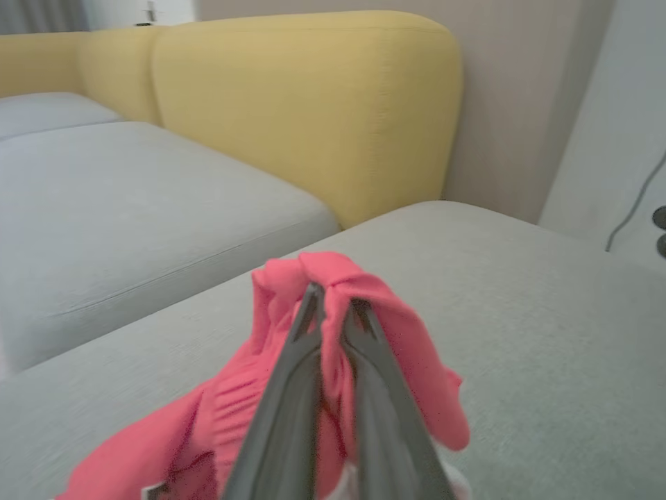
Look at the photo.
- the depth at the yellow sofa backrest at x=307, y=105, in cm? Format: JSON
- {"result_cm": 73.5}
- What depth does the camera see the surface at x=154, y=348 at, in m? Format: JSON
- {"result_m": 0.318}
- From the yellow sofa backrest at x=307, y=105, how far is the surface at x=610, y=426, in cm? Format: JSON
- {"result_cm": 71.4}
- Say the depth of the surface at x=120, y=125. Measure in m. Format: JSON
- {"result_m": 1.226}
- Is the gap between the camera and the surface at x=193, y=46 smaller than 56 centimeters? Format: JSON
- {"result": false}
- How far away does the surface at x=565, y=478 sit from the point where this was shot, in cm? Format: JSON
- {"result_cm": 22.2}
